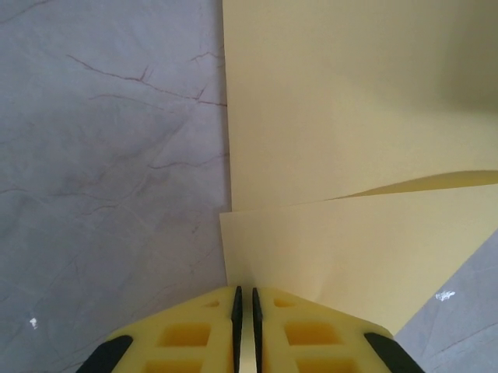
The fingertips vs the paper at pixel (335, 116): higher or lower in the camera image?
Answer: lower
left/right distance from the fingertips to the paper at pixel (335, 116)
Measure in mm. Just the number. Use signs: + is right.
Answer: 27
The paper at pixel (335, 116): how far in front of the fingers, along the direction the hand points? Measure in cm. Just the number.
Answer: 2.6
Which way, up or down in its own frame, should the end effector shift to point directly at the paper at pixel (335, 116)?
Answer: up
